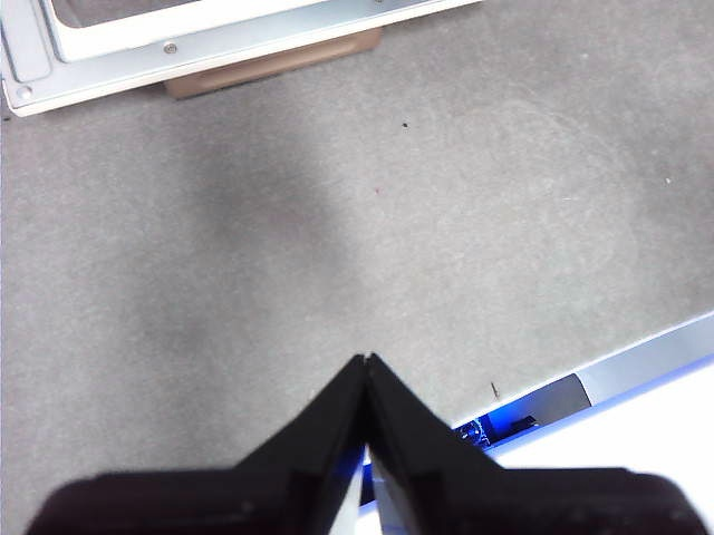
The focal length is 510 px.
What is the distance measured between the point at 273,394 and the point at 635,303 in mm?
234

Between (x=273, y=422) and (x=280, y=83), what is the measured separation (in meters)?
0.211

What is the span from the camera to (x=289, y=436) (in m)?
0.089

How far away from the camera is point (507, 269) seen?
0.321 metres

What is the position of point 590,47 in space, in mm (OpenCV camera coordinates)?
(161, -158, 364)

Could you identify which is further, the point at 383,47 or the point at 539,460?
the point at 383,47

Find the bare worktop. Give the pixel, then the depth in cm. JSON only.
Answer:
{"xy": [446, 223], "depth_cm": 32.2}

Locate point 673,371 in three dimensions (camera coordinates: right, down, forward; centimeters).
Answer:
(19.3, 6.5, 31.9)

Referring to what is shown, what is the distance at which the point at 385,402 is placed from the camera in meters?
0.101

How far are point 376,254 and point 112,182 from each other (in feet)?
0.532

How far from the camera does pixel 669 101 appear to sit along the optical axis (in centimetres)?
36.3

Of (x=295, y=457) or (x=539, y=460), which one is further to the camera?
(x=539, y=460)

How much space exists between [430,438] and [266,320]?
0.717 feet

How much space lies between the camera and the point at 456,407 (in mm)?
298

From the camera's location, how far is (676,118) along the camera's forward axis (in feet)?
1.185

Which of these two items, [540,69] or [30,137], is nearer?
[30,137]

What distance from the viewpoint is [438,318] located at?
0.308m

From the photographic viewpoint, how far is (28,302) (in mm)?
280
